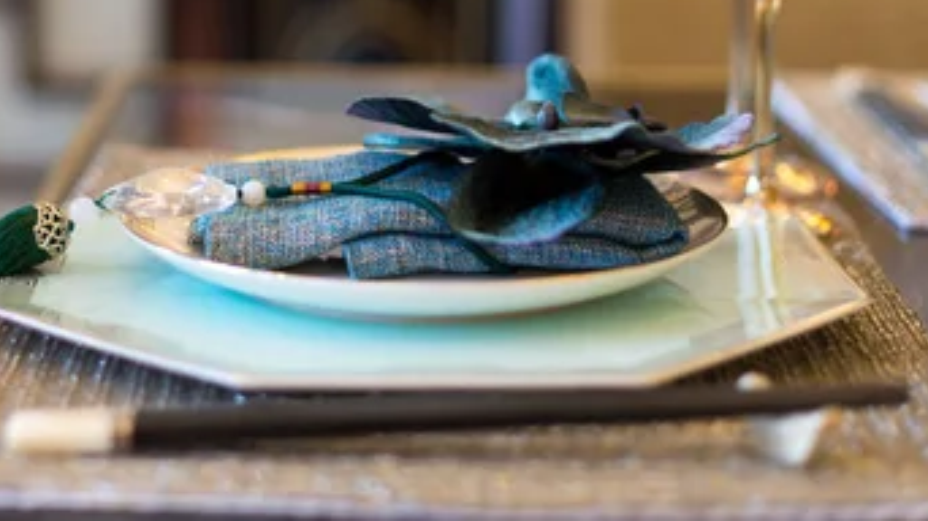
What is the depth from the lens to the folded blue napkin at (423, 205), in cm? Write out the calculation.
Opposite edges: (192, 221), (692, 221)
Physical size across the line of sight: about 18.5 cm
Apparent size = 692 - 192 = 500 px
Focal length: about 2130 px
Depth = focal length * physical size / apparent size = 2130 * 18.5 / 500 = 78.8 cm
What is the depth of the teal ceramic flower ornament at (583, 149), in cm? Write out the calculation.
Opposite edges: (350, 106), (770, 142)
Physical size across the line of sight: about 16.1 cm
Apparent size = sqrt((770 - 350)^2 + (142 - 106)^2) = 422 px
Depth = focal length * physical size / apparent size = 2130 * 16.1 / 422 = 81.3 cm
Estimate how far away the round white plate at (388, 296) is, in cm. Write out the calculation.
Opposite edges: (155, 259), (726, 224)
Physical size across the line of sight: about 20.4 cm
Apparent size = sqrt((726 - 155)^2 + (259 - 224)^2) = 572 px
Depth = focal length * physical size / apparent size = 2130 * 20.4 / 572 = 76.0 cm
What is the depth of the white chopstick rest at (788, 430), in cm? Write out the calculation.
Opposite edges: (736, 381), (824, 431)
Physical size across the line of sight: about 3.1 cm
Apparent size = sqrt((824 - 736)^2 + (431 - 381)^2) = 101 px
Depth = focal length * physical size / apparent size = 2130 * 3.1 / 101 = 65.4 cm
